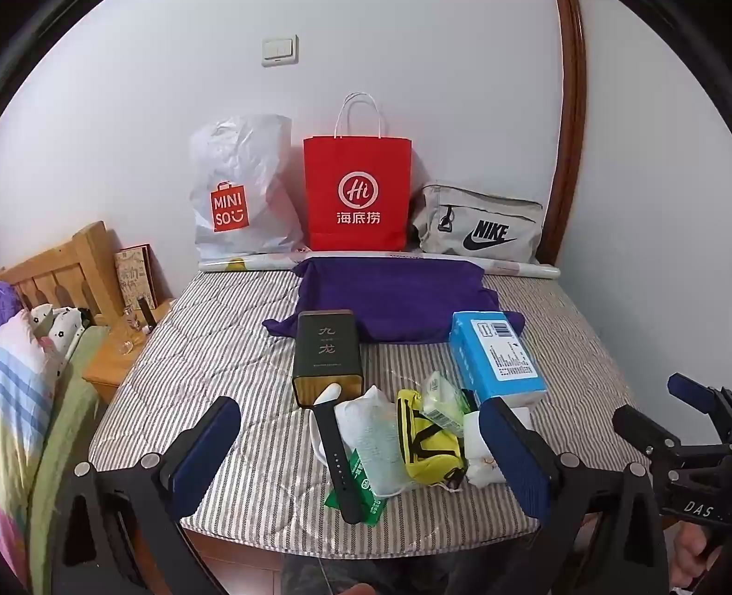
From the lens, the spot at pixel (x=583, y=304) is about 65.6 cm away.
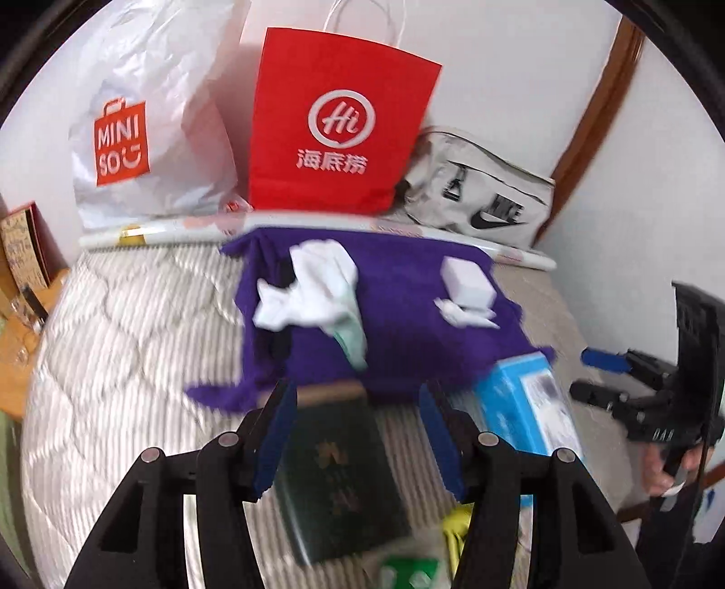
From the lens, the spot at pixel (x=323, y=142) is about 31.6 cm away.
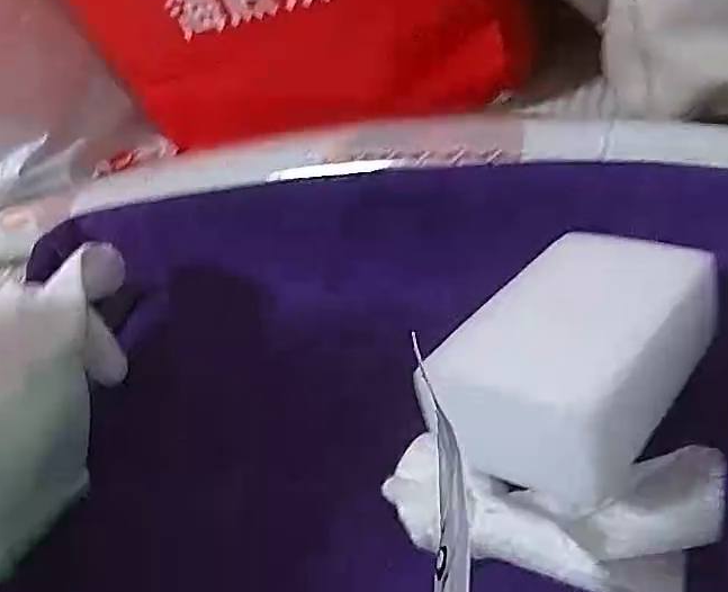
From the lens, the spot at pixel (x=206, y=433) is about 25.1 cm away.
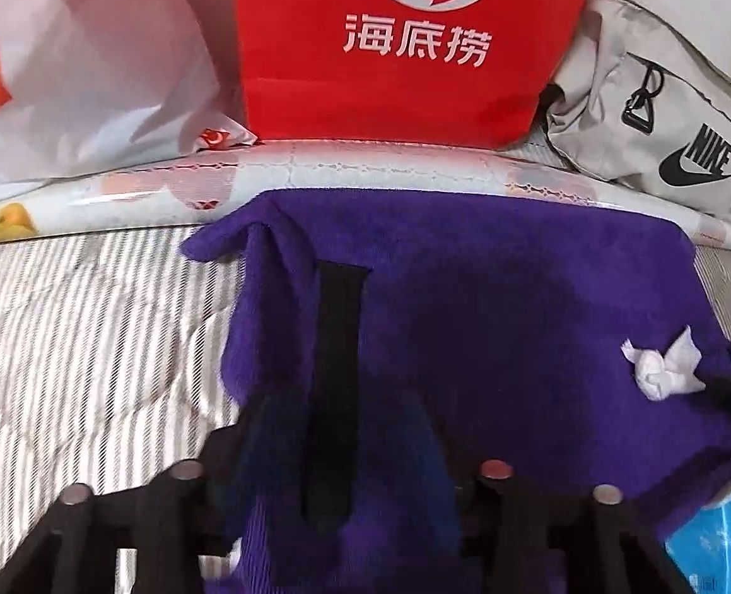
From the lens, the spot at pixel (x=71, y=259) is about 19.5 cm away.
